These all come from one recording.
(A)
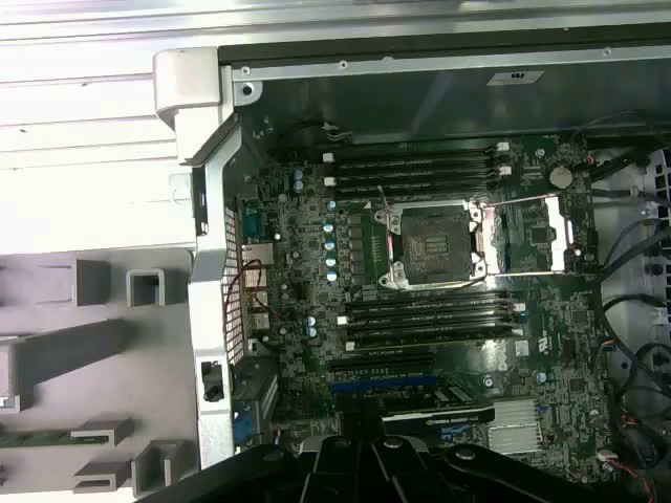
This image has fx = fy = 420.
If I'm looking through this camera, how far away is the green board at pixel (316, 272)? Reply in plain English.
The green board at pixel (316, 272) sits 35.7 centimetres from the camera.

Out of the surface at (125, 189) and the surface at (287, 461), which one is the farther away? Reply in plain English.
Measured from the camera, the farther of the surface at (125, 189) and the surface at (287, 461) is the surface at (125, 189).

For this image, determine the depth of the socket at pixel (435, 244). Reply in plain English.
The camera sees the socket at pixel (435, 244) at a depth of 35.8 centimetres.

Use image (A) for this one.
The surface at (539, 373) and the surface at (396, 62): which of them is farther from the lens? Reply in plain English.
In terms of distance to the camera, between the surface at (539, 373) and the surface at (396, 62) the larger belongs to the surface at (539, 373).

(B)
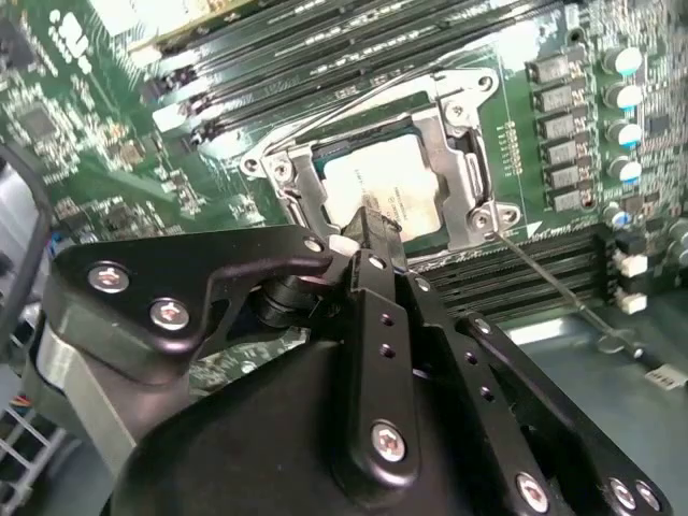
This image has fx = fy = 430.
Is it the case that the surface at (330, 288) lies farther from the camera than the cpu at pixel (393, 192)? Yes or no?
No

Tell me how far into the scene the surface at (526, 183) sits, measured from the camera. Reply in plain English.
Judging by eye, the surface at (526, 183) is 17.5 centimetres from the camera.

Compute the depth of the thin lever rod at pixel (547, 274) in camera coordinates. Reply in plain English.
The thin lever rod at pixel (547, 274) lies at roughly 19.5 centimetres from the camera.

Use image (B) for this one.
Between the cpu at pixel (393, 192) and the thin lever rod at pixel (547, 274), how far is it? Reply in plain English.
The distance of the thin lever rod at pixel (547, 274) from the cpu at pixel (393, 192) is about 8.5 centimetres.

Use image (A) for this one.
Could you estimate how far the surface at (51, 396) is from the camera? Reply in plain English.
The surface at (51, 396) sits 36.0 centimetres from the camera.

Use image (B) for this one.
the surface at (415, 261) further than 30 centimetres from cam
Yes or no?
No

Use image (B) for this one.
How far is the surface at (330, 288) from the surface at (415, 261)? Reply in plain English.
A straight line from the surface at (330, 288) to the surface at (415, 261) would be 9.1 centimetres long.

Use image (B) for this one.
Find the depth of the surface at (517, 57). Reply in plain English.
The distance from the camera to the surface at (517, 57) is 15.1 centimetres.

